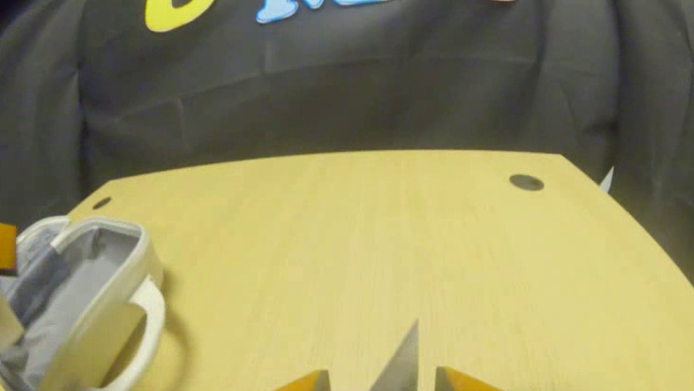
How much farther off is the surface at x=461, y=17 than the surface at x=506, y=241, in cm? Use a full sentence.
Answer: The extra depth of the surface at x=461, y=17 over the surface at x=506, y=241 is 23.2 centimetres.
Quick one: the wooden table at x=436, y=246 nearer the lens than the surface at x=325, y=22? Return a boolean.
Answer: true
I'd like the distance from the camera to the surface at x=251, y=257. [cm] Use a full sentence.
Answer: The camera's distance to the surface at x=251, y=257 comes out to 32.3 centimetres.
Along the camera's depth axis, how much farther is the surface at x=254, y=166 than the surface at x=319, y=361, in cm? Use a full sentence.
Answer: Relative to the surface at x=319, y=361, the surface at x=254, y=166 is further back by 38.4 centimetres.
